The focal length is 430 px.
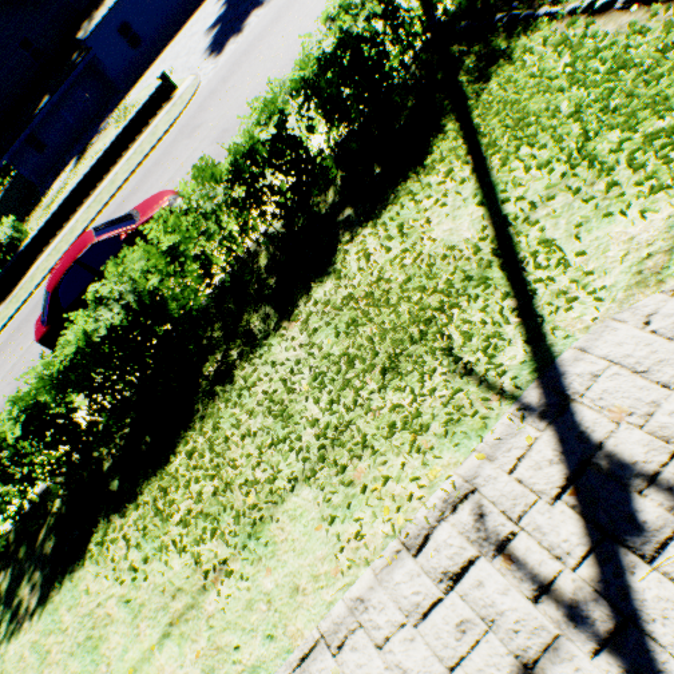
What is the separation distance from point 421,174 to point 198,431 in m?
5.17

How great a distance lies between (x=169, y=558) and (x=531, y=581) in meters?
4.37

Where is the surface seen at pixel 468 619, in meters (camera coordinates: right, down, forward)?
(1.04, 2.26, 3.34)

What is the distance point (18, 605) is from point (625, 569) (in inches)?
341

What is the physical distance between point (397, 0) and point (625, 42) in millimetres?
6519

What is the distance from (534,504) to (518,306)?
204 centimetres

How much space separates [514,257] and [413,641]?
396cm

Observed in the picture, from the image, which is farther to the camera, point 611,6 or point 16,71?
point 16,71

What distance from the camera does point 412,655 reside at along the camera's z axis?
133 inches

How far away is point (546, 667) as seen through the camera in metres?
2.97

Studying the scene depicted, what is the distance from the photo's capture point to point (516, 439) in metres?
3.94

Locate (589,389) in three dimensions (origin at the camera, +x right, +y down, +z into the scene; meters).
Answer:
(2.16, 0.48, 3.87)

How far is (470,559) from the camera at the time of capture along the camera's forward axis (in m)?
3.57

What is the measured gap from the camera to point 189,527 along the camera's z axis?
5.42m

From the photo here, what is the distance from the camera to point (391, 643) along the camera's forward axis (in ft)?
11.5

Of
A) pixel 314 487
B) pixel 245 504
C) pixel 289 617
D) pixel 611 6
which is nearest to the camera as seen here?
pixel 289 617

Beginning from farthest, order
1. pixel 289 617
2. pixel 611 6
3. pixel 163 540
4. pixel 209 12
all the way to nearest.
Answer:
1. pixel 209 12
2. pixel 611 6
3. pixel 163 540
4. pixel 289 617

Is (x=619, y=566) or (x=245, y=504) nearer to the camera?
(x=619, y=566)

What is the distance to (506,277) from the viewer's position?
4887 mm

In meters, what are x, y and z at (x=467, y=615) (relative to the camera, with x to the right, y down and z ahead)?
(1.03, 2.24, 3.36)

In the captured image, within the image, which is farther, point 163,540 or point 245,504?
point 163,540

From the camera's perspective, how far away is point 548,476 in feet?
11.9

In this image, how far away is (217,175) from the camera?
663cm
